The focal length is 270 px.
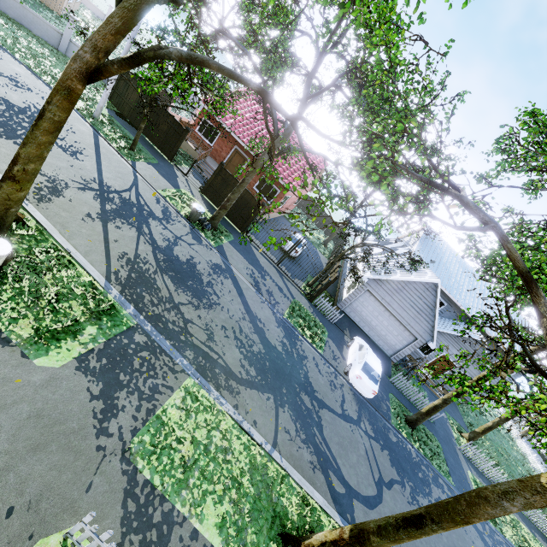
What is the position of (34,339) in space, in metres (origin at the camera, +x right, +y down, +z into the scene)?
(-5.32, 1.48, 6.09)

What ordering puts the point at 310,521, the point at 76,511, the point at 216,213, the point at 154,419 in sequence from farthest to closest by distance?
the point at 216,213 > the point at 310,521 > the point at 154,419 > the point at 76,511

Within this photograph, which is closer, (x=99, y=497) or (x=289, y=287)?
(x=99, y=497)

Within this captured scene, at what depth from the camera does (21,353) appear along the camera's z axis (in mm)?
5840

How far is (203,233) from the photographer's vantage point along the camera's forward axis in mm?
15422

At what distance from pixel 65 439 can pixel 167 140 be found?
18274mm

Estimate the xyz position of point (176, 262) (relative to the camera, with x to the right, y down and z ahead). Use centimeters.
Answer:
(-421, -46, 1186)

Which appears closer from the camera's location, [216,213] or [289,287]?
[216,213]

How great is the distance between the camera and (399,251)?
87.0 ft

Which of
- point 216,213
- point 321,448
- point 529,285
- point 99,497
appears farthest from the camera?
point 216,213

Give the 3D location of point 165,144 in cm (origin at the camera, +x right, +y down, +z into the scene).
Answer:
(-738, -884, 1867)

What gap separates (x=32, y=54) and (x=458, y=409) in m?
40.7

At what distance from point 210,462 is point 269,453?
85.6 inches

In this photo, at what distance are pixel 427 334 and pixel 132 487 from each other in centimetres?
1910

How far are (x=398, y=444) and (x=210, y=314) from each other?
11.8 meters

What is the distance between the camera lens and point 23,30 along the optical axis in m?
17.8

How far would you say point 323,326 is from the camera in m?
17.4

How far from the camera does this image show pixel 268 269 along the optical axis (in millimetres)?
17781

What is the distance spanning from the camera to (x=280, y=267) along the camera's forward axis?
1944 centimetres

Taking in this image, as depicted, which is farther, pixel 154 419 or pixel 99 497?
pixel 154 419

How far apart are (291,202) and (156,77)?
20.3m

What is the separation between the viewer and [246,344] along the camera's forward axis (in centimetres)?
1126

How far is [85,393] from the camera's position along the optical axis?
6125 mm
